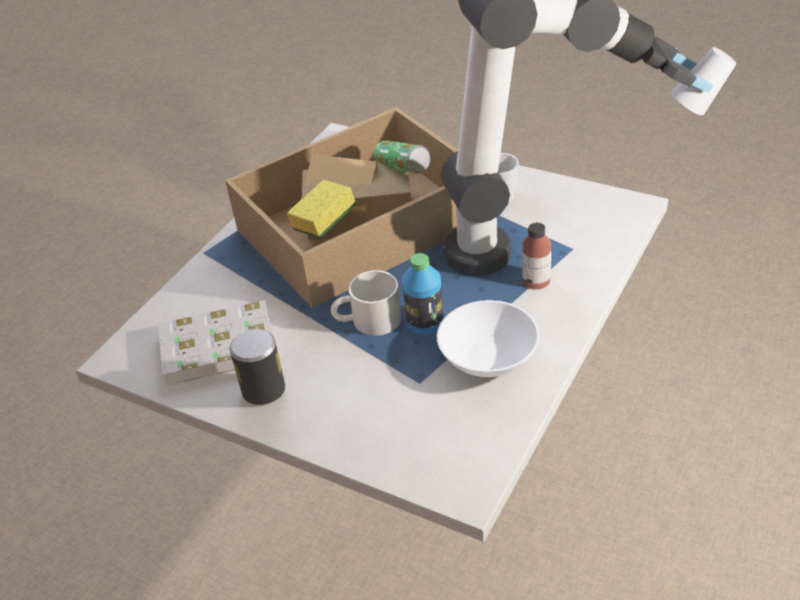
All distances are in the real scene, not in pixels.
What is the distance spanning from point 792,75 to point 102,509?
303.4 centimetres

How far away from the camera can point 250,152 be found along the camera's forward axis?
3.85m

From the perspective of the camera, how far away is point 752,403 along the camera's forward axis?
2706mm

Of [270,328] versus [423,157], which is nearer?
[270,328]

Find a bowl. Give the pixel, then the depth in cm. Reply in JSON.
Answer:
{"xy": [488, 338], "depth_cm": 170.2}

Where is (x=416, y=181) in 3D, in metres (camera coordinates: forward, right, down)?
(2.067, 0.034, -0.246)

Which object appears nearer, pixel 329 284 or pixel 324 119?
pixel 329 284

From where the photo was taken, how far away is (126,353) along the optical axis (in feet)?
5.77

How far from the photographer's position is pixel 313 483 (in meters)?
2.63

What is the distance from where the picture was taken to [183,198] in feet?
11.99

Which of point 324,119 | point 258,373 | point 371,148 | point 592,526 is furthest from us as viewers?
point 324,119

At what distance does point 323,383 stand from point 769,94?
111.57 inches

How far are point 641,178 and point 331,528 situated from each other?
1.74m

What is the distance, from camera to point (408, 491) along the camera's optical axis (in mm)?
1484

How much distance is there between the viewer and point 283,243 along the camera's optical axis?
178.3 cm

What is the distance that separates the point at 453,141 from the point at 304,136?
1.932 feet

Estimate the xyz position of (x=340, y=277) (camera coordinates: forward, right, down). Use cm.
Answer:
(180.6, -10.8, -4.1)

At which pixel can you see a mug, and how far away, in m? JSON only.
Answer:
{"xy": [372, 313], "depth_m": 1.703}

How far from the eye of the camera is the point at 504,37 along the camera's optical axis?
153.7cm
